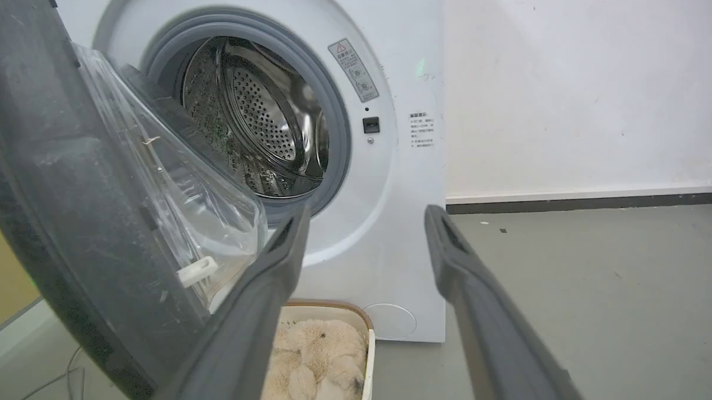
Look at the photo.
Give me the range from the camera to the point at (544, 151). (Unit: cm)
83.2cm
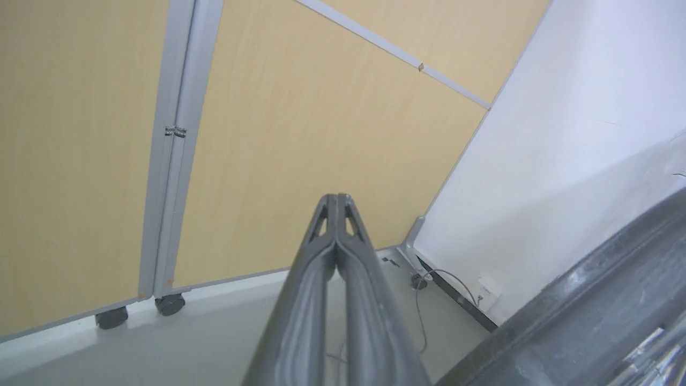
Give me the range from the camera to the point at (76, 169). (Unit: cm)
39.4cm
